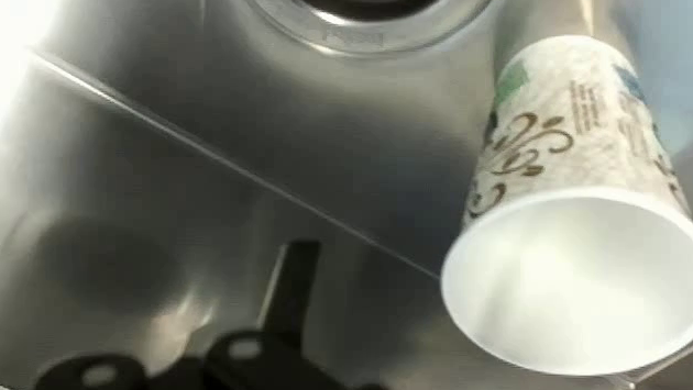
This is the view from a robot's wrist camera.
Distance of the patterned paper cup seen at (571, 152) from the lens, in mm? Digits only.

254

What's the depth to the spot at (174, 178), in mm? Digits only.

391

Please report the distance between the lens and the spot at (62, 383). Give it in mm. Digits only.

108

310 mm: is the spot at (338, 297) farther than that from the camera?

Yes.

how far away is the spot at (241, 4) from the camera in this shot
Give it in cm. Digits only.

34.3

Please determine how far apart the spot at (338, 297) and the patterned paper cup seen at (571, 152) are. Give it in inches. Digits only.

7.2

